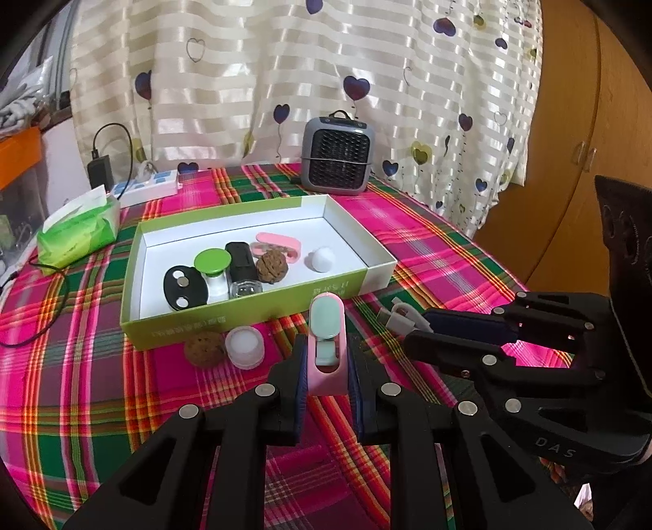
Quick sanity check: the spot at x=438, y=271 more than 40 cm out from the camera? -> No.
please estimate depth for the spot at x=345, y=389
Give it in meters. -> The spot at x=345, y=389 sits about 0.104 m away.
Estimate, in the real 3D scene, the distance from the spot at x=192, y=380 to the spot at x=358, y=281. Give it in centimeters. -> Just about 15.8 cm.
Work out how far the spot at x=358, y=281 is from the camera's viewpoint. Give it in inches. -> Its depth is about 8.7 in.
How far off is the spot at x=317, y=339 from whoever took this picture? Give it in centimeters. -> Depth: 11.2 cm.
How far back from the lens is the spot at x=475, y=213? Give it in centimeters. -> Close to 80.7 cm.
